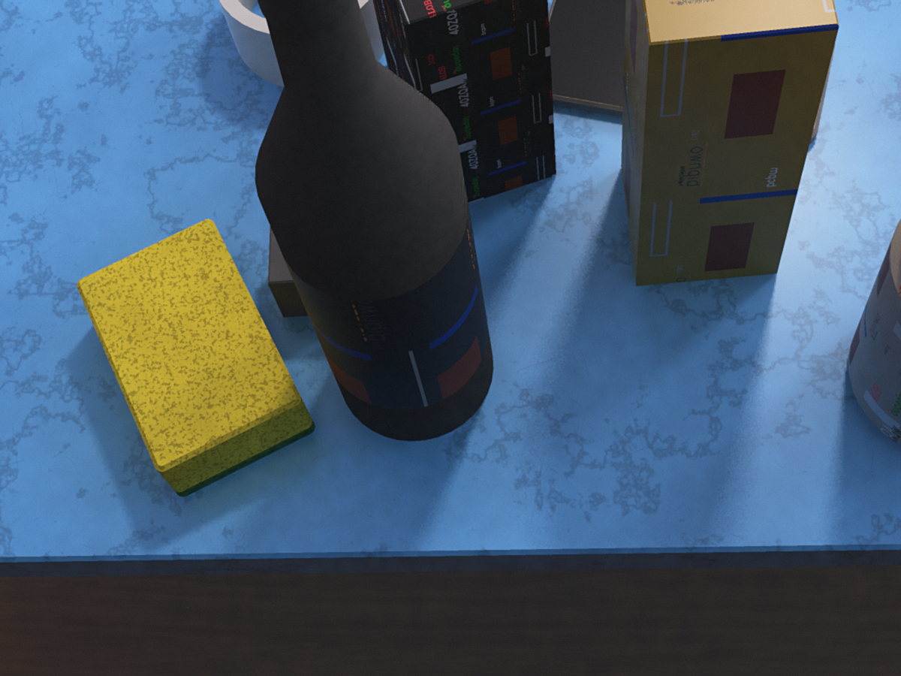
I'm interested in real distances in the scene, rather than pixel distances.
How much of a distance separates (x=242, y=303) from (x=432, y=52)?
0.153m

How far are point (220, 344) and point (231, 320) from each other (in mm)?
13

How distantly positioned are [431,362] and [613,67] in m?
0.229

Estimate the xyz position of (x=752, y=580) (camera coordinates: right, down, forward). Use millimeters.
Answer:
(287, 230, 1331)

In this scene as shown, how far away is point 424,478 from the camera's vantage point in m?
0.658

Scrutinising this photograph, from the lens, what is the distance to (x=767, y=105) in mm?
553

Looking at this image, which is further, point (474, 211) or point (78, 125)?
point (78, 125)

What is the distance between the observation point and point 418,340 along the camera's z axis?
0.570 metres

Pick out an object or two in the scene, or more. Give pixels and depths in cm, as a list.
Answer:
- sponge (194,358): 65.2 cm

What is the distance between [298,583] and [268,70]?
731 millimetres

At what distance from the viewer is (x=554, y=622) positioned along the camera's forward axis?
1.332 m

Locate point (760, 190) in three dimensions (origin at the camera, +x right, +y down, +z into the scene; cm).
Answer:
(13.6, -6.4, 61.2)

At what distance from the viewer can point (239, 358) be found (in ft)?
2.133

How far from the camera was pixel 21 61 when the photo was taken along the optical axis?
2.575 feet

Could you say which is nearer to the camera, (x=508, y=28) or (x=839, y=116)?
(x=508, y=28)

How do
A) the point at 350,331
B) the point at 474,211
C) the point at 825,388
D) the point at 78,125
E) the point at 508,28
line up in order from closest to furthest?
the point at 350,331 < the point at 508,28 < the point at 825,388 < the point at 474,211 < the point at 78,125

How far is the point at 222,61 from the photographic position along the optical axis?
0.772m

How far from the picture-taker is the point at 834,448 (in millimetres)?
645
